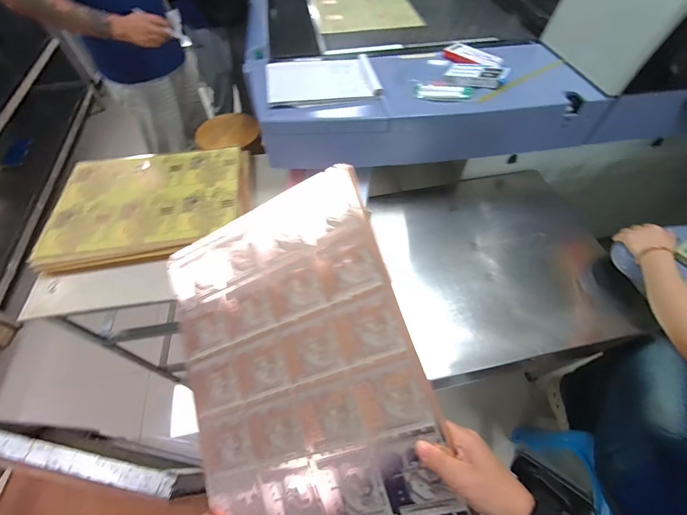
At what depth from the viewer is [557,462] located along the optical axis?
1101mm

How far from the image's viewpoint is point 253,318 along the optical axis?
44.3 centimetres

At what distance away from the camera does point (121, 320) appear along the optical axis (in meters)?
0.911

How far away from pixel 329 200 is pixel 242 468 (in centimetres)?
39.0

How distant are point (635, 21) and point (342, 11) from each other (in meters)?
0.895

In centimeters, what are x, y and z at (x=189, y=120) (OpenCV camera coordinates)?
(-68.1, -60.6, 132.4)

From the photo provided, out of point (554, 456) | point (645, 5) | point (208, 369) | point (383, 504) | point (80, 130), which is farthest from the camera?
point (80, 130)

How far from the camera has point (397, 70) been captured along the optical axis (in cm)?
88.3

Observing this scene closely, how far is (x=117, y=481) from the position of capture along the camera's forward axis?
57.8 centimetres

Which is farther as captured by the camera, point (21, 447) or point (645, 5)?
point (645, 5)

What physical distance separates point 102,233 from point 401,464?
88.5 cm

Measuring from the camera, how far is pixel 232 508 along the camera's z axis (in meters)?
0.405

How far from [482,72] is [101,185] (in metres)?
1.138

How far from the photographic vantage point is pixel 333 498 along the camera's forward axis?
363mm

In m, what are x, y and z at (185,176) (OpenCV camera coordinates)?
(-0.479, -0.247, 0.911)

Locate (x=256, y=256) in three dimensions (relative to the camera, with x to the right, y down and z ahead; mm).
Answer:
(-133, -2, 457)

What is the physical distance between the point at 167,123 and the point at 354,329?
125.6cm

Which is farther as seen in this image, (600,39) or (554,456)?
(554,456)

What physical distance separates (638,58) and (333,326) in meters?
0.978

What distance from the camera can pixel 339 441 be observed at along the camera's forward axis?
1.220 feet

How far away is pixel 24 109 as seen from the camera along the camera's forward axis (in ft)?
5.375

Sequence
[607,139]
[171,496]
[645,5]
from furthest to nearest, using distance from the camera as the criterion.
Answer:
1. [607,139]
2. [645,5]
3. [171,496]

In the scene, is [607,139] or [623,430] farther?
[607,139]
